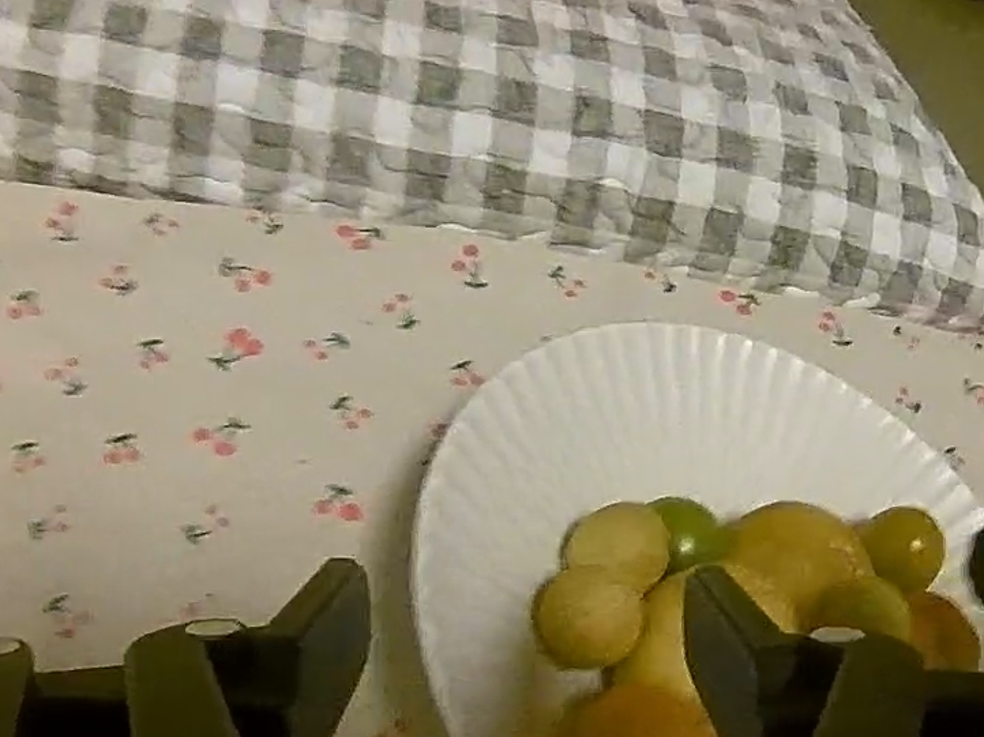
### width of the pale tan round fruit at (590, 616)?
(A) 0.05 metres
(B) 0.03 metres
B

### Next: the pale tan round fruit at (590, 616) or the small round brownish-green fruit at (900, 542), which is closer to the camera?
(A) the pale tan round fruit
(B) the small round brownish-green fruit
A

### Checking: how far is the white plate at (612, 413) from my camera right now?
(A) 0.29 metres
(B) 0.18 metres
A

